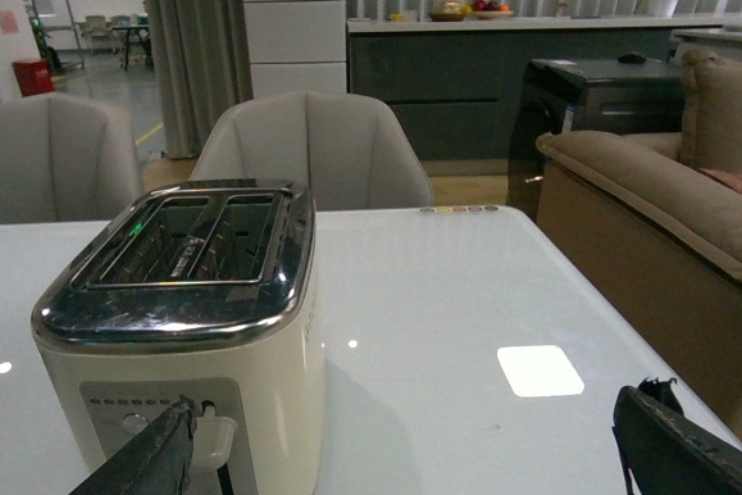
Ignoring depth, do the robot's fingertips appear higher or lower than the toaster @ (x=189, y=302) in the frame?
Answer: Lower.
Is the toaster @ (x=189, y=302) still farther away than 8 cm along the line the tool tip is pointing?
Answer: Yep.
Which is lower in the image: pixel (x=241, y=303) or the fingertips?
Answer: The fingertips.
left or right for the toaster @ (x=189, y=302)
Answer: left
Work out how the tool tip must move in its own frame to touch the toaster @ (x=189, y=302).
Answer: Left 9.1 cm, down 7.3 cm, forward 15.7 cm.
